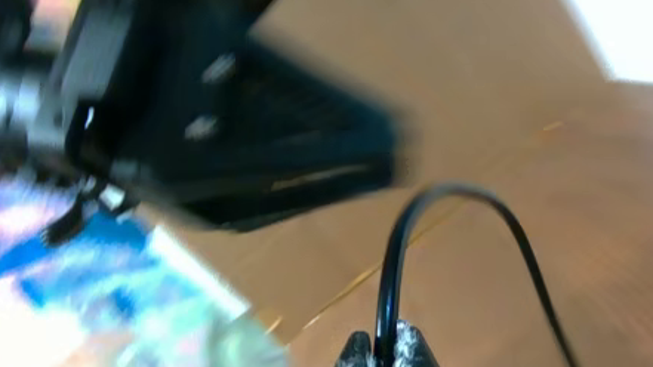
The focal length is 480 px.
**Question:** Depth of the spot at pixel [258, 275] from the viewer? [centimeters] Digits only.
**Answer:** 92.8

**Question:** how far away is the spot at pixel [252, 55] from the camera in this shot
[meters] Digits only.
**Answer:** 0.152

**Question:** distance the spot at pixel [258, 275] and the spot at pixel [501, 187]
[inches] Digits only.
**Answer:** 19.0

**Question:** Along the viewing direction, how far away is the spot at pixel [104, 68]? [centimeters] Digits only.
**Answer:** 14.5

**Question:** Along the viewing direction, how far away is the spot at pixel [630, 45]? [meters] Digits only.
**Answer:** 0.738

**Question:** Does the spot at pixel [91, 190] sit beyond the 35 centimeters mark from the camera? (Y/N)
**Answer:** N.

